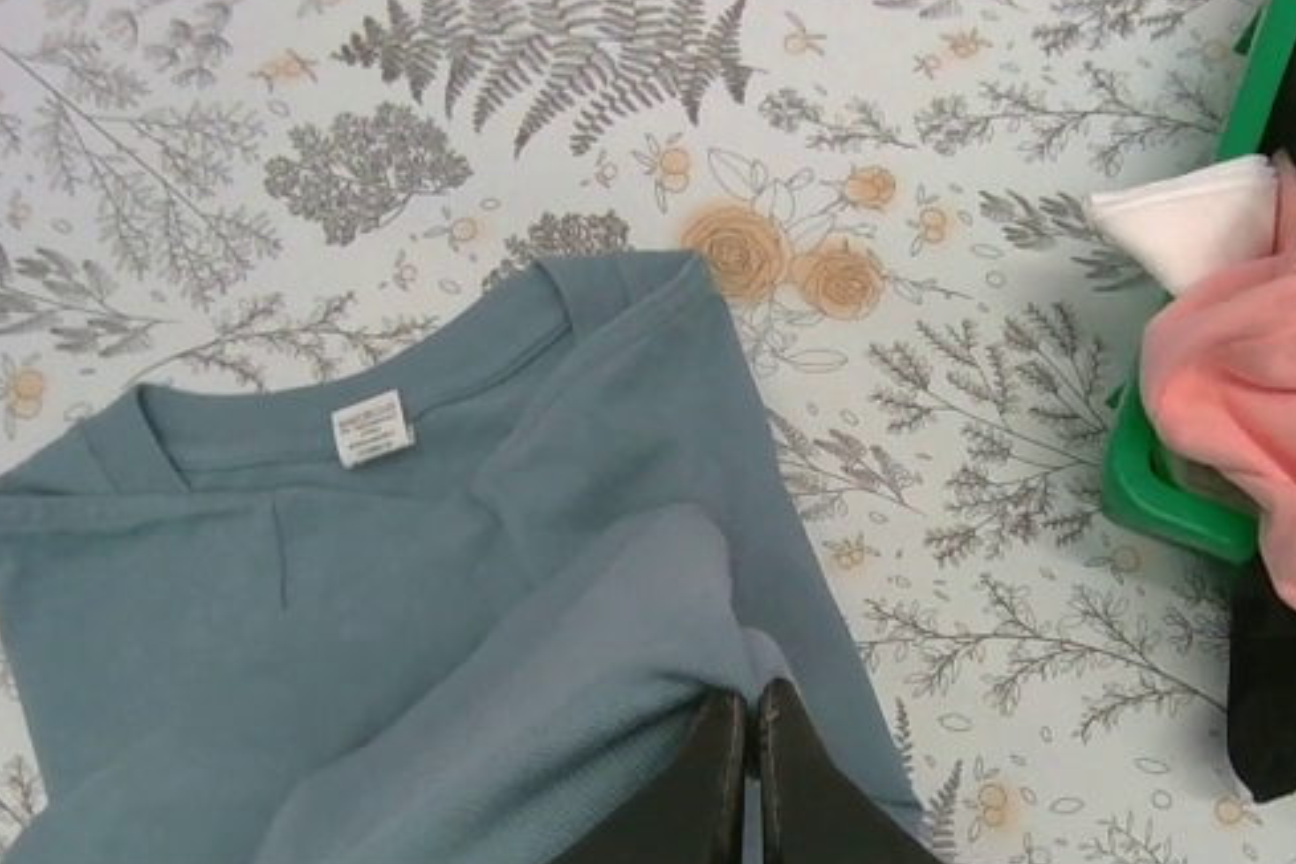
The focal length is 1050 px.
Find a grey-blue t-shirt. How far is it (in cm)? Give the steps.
Location: (412, 661)
Edges: (4, 637), (802, 530)
Span in the image = sqrt((802 - 4)**2 + (637 - 530)**2) = 805 px
Physical span ~ 27.3 cm
Distance = focal length * physical span / span in the image = 1050 * 27.3 / 805 = 35.6 cm
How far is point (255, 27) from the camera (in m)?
0.39
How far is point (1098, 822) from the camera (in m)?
0.34
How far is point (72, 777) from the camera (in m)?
0.34
